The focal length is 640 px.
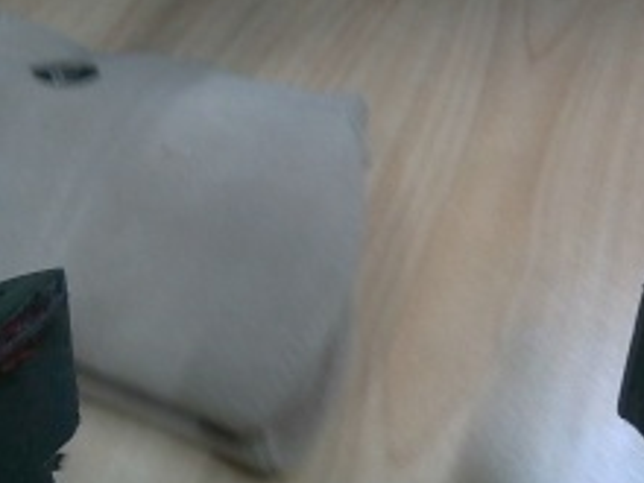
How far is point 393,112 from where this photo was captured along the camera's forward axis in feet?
0.596

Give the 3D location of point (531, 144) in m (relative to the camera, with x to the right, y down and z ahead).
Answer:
(0.056, -0.026, 0.174)

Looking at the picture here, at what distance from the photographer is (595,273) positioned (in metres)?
0.150

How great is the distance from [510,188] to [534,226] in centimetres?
1.3

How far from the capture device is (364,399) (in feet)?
0.433

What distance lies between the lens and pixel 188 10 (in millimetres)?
211

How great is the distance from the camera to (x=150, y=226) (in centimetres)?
13.6

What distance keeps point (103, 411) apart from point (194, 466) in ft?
0.077

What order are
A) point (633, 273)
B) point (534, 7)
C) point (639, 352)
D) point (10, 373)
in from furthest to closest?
point (534, 7), point (633, 273), point (639, 352), point (10, 373)

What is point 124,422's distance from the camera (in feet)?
0.421

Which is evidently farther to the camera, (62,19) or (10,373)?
(62,19)

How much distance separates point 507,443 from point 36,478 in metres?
0.089

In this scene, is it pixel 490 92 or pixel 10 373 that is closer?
pixel 10 373

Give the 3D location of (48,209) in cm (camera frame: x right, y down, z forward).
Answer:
(-6.0, -0.7, 13.6)

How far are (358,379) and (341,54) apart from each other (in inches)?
4.18

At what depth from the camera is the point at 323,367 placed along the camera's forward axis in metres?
0.135

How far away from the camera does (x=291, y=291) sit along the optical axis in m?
0.133

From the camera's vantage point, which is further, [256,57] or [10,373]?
[256,57]

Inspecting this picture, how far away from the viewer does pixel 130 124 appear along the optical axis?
144 mm

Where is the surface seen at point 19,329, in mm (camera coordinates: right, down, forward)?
(-36, 10, 73)

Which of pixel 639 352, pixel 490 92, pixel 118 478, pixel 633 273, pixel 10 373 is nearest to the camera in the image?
pixel 10 373

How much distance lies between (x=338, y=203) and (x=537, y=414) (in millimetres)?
61
